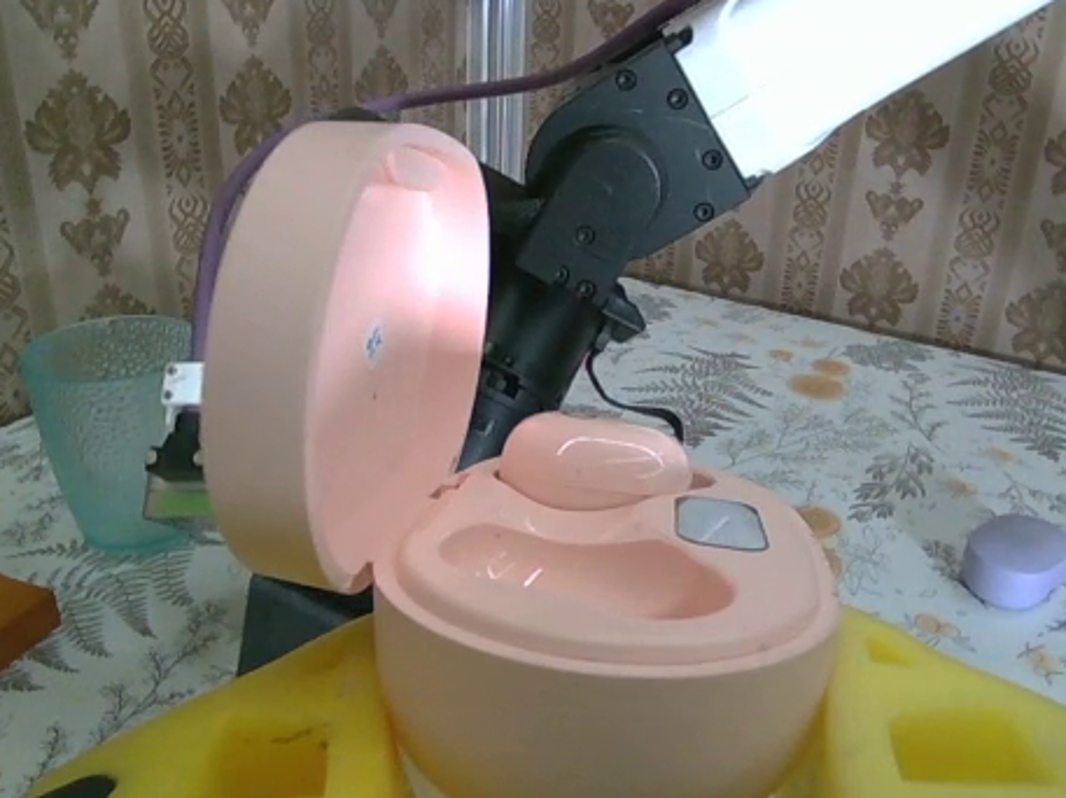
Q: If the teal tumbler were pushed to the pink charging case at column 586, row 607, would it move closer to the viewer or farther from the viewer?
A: closer
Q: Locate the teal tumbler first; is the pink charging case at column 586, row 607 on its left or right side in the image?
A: right
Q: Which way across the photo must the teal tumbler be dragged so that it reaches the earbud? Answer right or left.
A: right
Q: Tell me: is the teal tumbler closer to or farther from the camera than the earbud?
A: farther
